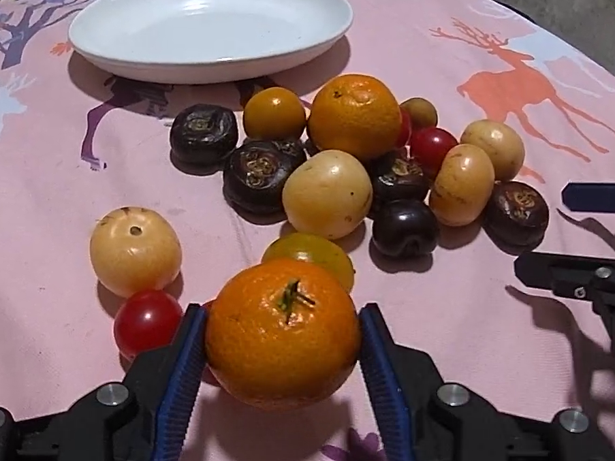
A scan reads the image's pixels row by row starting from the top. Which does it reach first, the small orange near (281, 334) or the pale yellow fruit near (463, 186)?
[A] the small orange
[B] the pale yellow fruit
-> B
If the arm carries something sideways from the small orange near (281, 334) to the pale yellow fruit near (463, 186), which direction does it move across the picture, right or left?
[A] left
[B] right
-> B
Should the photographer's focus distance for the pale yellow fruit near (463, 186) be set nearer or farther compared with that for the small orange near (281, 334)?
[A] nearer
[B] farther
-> B
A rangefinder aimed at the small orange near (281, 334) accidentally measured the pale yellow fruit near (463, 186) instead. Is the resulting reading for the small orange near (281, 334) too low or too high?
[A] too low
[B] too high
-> B
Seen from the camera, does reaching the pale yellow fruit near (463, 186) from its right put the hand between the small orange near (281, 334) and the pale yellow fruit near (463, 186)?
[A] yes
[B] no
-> B
